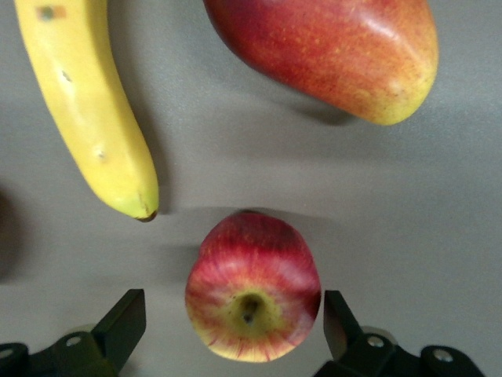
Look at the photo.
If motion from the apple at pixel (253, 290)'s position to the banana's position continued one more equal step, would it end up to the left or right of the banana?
left
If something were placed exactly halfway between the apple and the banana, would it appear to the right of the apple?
no
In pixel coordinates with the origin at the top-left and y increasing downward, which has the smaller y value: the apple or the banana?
the banana
